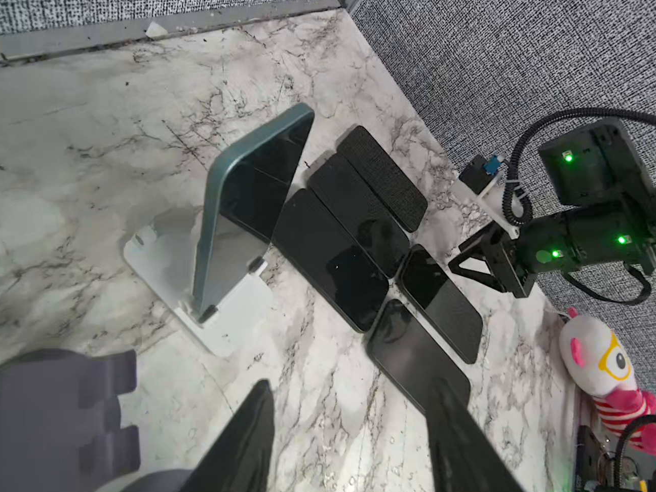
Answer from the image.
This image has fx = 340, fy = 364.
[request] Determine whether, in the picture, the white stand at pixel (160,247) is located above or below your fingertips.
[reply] Above
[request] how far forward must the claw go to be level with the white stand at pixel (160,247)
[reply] 15.6 cm
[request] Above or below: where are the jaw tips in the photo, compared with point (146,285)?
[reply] Below
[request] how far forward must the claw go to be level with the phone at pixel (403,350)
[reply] 19.9 cm
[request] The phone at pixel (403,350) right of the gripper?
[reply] Yes
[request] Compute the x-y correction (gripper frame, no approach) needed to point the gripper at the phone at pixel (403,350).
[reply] Right by 6.3 cm, then down by 20.8 cm
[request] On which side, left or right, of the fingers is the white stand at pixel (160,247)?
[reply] Left
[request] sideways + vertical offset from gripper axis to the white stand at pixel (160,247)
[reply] Left by 14.0 cm, then down by 5.5 cm
